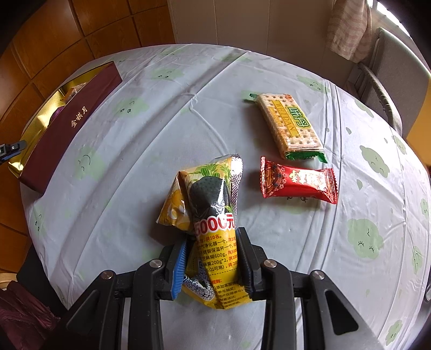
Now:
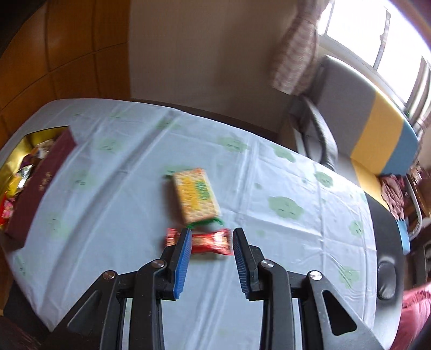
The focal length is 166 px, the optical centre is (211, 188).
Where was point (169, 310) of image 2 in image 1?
hidden
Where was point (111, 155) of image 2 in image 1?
[169, 82]
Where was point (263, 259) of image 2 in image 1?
on the gripper
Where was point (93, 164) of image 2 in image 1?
[145, 92]
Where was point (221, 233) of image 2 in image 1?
[325, 174]
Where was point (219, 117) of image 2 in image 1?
hidden
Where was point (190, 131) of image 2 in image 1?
[264, 65]
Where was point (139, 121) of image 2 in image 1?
[200, 55]
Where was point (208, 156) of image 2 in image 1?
[291, 89]
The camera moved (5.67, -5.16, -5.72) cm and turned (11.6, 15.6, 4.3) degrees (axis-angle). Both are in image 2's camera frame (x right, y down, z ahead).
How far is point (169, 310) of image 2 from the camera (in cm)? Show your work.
Same point in image 1: hidden, so can't triangulate
Depth by eye ≈ 15.1 cm
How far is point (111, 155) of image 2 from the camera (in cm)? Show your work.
Same point in image 1: (169, 82)
Lens distortion: too large to triangulate
Depth by eye ≈ 27.5 cm
